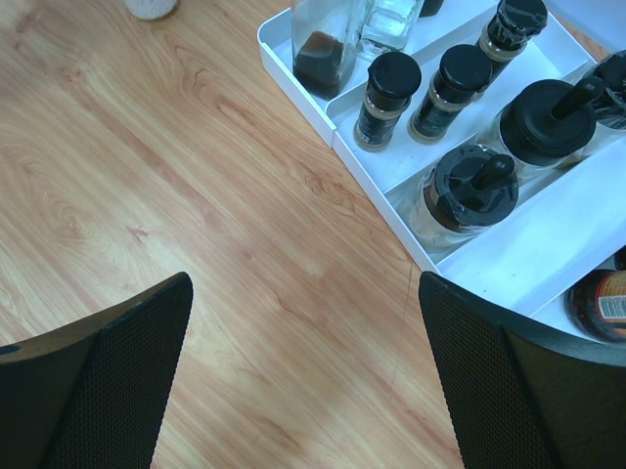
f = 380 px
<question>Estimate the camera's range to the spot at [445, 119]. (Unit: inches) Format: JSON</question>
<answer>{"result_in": 13.5}</answer>
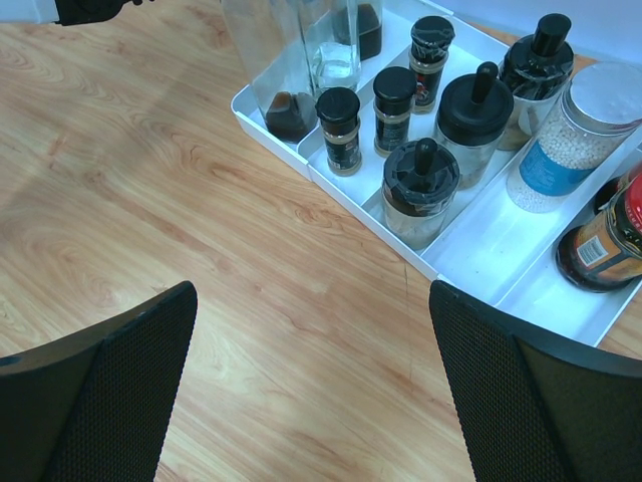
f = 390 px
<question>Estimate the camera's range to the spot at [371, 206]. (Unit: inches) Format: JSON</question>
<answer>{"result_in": 16.7}</answer>
